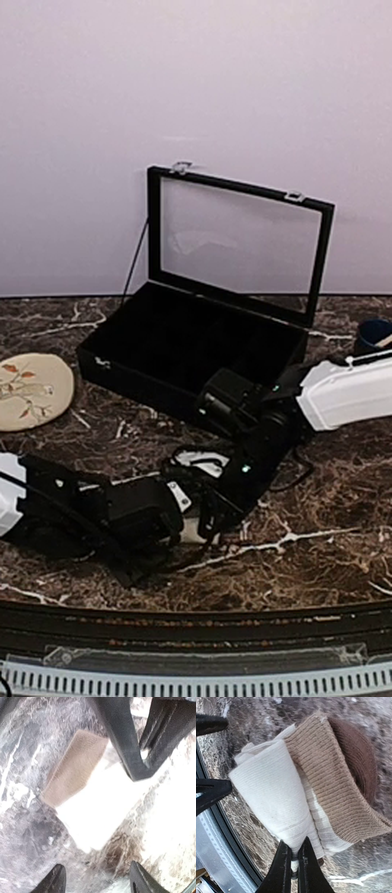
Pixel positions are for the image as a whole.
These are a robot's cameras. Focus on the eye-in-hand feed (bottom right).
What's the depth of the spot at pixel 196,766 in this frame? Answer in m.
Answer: 0.182m or so.
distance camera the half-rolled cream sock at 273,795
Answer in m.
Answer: Approximately 0.067m.
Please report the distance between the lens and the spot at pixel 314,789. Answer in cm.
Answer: Close to 7.0cm.
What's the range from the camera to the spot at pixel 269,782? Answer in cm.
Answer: About 6.6cm.
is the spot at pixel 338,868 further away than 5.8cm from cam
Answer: yes
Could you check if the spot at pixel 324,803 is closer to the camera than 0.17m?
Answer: yes
